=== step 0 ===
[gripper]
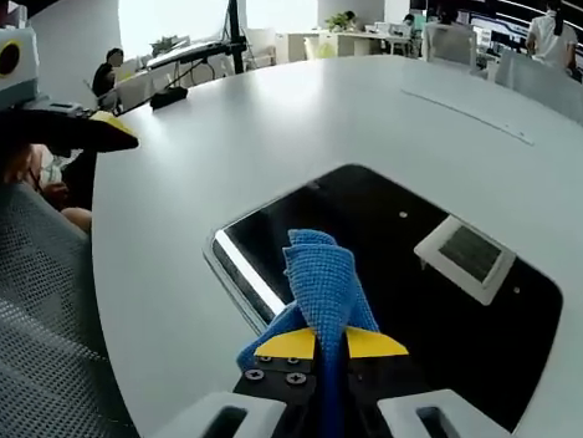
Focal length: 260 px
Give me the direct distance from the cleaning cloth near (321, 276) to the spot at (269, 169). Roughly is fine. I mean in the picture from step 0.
It's about 17 cm.
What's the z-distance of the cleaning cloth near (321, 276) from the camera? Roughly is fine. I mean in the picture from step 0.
About 11 cm from the camera.
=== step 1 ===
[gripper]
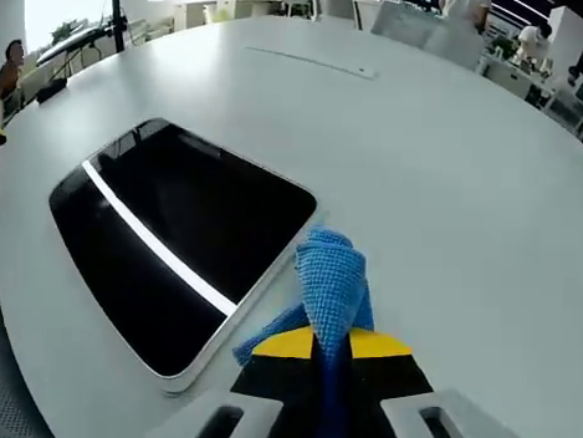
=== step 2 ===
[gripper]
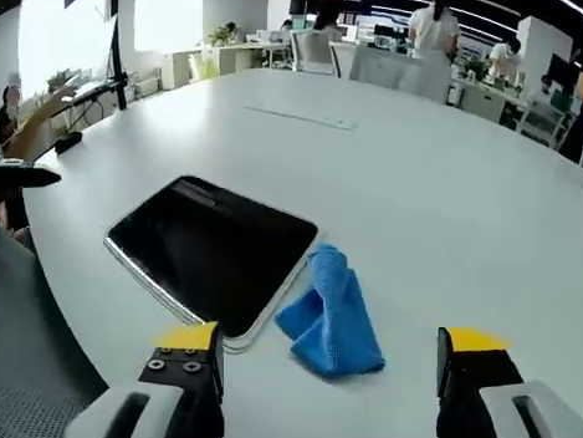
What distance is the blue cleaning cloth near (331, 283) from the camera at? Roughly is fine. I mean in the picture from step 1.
10 cm or so.
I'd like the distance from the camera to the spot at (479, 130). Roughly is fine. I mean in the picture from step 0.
33 cm from the camera.
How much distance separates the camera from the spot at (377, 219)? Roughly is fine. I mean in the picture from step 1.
Looks like 18 cm.
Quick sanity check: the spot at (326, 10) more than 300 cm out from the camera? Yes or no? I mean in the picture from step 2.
No.
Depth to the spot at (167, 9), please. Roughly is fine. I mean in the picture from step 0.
Approximately 276 cm.
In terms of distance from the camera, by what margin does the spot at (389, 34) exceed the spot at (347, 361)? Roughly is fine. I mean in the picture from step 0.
Depth difference is 308 cm.
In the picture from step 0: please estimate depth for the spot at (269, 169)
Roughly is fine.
Approximately 26 cm.
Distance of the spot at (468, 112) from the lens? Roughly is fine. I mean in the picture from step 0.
Maybe 38 cm.
